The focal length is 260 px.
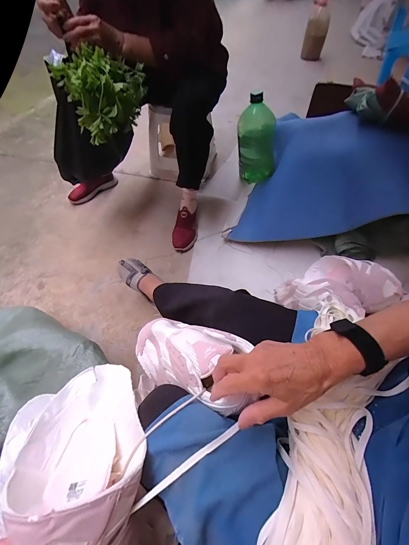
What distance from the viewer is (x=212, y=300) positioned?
498mm

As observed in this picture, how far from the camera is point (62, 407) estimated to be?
40.0 cm

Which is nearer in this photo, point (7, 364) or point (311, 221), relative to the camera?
point (7, 364)

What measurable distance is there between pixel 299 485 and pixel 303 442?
4.4cm

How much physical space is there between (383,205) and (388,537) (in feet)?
4.092

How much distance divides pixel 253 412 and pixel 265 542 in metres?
0.125

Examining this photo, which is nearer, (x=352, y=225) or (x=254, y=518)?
(x=254, y=518)

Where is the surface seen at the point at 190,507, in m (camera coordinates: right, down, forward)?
(-0.016, 0.259, 0.287)

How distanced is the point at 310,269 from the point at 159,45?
831 mm

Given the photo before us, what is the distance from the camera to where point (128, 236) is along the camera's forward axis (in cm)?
104.6

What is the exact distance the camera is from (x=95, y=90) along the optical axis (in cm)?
65.3

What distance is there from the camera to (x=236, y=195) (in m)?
1.394

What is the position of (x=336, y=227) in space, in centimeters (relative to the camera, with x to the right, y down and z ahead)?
(68.5, -23.2, 134.6)

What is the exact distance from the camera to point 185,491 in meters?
0.295

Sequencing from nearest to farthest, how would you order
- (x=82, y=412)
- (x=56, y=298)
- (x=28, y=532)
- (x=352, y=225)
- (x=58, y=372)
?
(x=28, y=532), (x=82, y=412), (x=58, y=372), (x=56, y=298), (x=352, y=225)

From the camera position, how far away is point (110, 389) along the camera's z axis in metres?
0.431

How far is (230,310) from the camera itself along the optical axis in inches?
17.70

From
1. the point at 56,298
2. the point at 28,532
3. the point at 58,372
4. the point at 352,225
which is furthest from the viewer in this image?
the point at 352,225

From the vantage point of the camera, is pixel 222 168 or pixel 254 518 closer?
pixel 254 518

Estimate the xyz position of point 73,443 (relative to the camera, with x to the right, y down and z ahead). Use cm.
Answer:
(-18.9, 24.7, 37.5)

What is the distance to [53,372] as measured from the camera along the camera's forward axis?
0.583m

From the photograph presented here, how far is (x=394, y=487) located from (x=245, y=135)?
115.5 centimetres

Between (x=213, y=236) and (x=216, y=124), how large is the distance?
982mm
